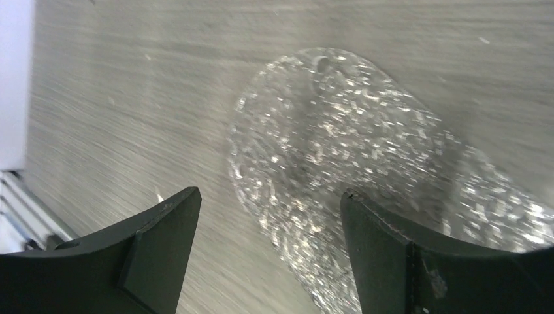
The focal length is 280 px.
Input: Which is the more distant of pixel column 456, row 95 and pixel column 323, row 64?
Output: Pixel column 323, row 64 is more distant.
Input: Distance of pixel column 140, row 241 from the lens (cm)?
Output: Close to 8.5cm.
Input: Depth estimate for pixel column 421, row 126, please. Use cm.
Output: About 13.4cm from the camera.
